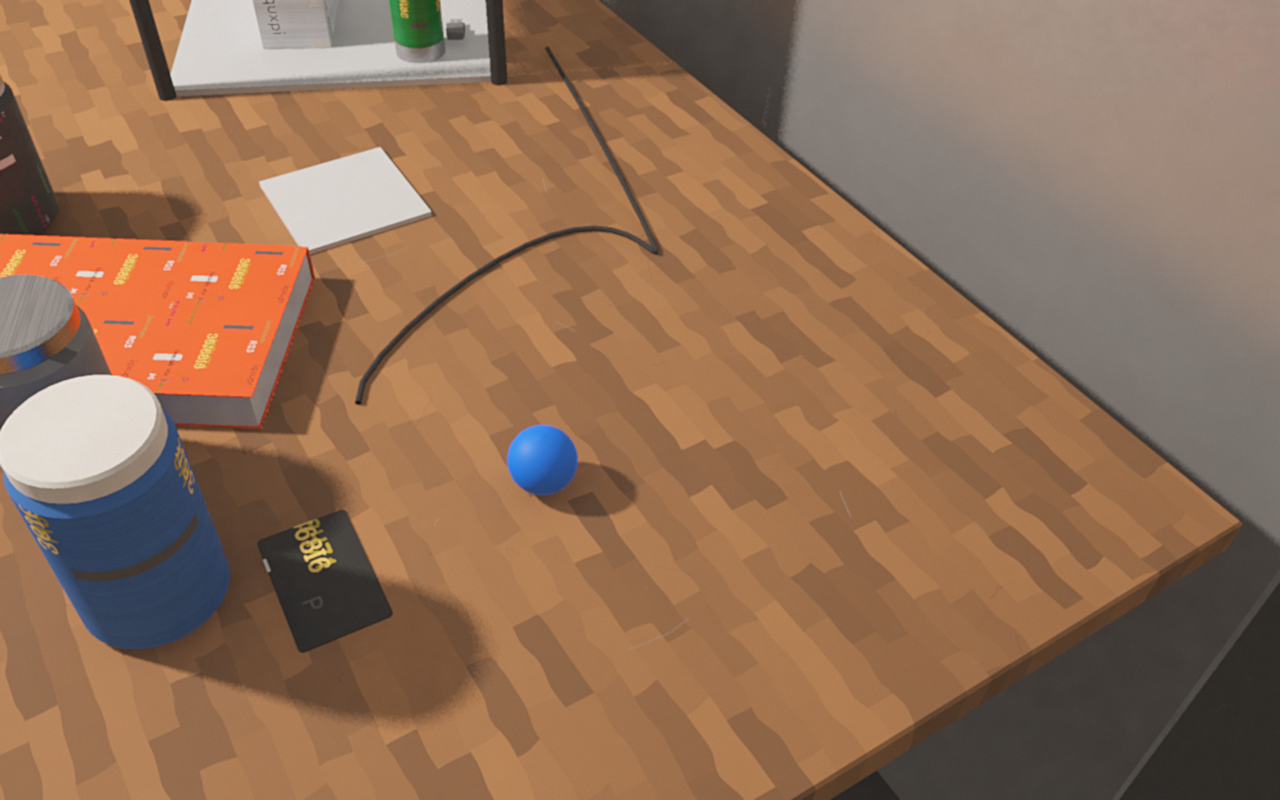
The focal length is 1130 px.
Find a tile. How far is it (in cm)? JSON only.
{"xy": [344, 200], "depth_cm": 89.6}
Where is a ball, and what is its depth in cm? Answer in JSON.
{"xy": [542, 460], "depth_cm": 66.6}
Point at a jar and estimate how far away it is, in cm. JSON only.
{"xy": [115, 509], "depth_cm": 53.1}
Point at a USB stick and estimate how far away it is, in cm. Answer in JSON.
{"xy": [455, 29], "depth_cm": 107.4}
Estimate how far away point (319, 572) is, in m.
0.65
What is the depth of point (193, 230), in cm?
87.1
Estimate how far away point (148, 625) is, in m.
0.59
